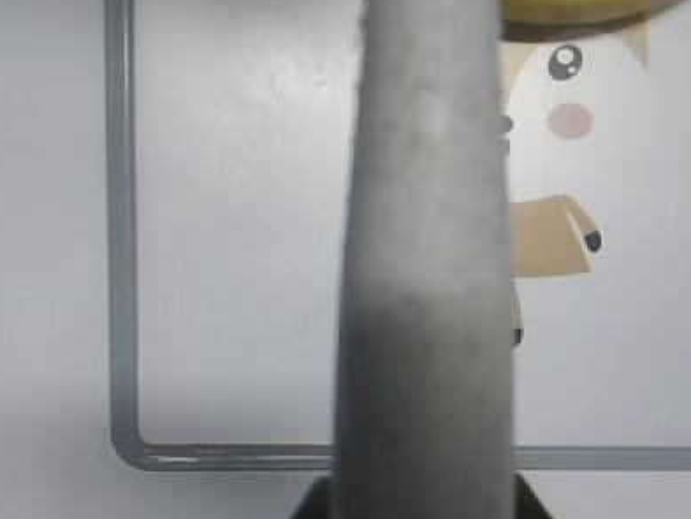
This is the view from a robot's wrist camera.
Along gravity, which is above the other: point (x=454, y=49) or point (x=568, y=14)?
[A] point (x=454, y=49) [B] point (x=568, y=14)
A
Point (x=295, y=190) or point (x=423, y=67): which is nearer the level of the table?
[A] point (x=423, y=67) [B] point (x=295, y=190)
B
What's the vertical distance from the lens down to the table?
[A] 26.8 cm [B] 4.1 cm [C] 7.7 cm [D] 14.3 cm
A
